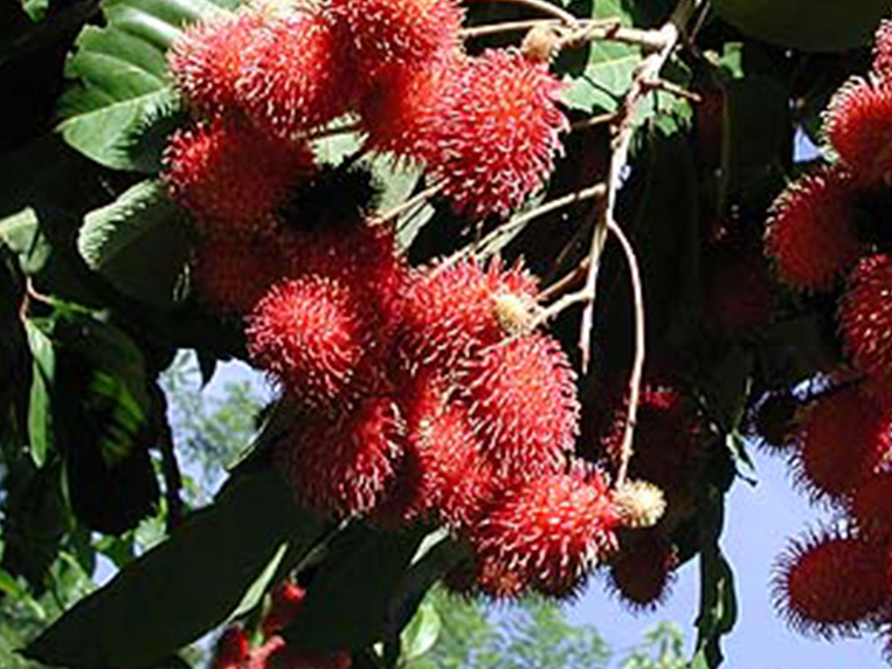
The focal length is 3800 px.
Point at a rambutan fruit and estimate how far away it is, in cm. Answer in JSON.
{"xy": [497, 135], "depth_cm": 113.7}
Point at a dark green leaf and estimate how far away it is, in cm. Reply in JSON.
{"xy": [139, 242], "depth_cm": 125.8}
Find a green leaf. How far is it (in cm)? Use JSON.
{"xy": [40, 391], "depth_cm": 153.7}
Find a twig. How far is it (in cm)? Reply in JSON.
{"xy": [623, 143], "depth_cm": 118.5}
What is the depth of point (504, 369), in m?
1.133
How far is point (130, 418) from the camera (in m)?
1.589
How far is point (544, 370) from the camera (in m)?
1.137
